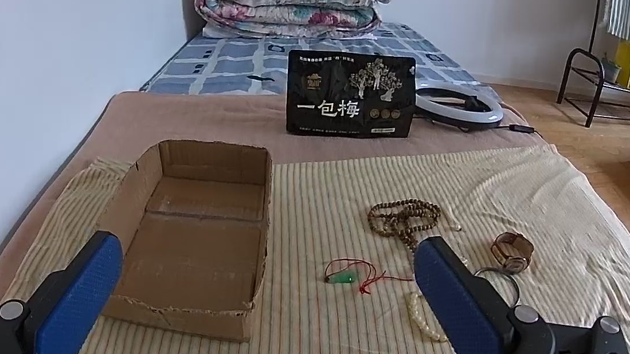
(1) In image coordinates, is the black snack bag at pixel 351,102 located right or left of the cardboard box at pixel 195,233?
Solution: right
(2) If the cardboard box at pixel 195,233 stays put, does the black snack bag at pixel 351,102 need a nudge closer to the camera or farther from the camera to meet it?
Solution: closer
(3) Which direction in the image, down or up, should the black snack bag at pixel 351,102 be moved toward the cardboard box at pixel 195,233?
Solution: down
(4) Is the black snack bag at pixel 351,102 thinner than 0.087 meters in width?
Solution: no
